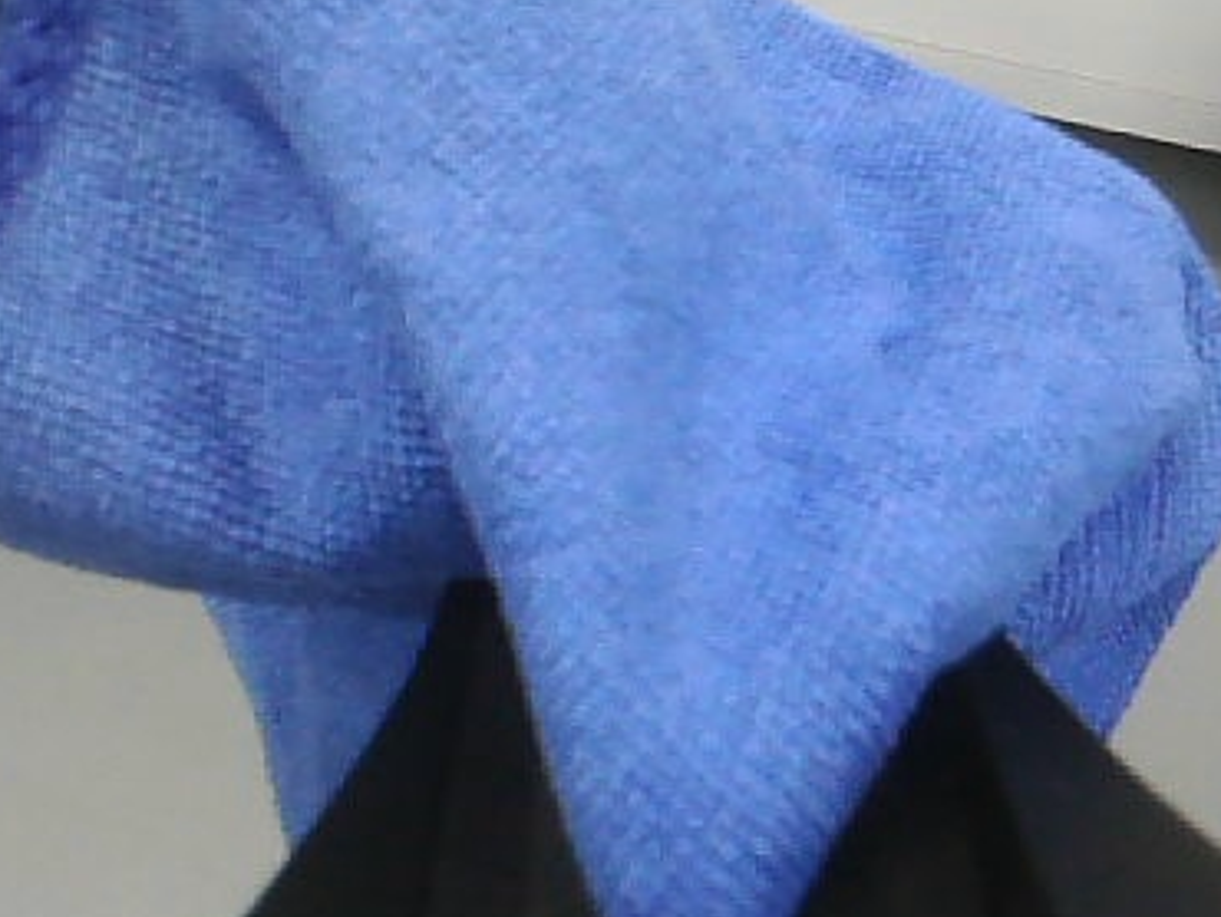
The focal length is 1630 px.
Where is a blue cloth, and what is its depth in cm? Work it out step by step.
Location: (638, 278)
Edges: (5, 10), (942, 668)
Size in the image = √((942 − 5)² + (668 − 10)²) = 1145 px
True size ≈ 7.2 cm
Depth = focal length × true size / size in the image = 1630 × 7.2 / 1145 = 10.2 cm
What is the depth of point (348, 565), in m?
0.106
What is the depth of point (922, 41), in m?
1.644
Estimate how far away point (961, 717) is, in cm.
9.2
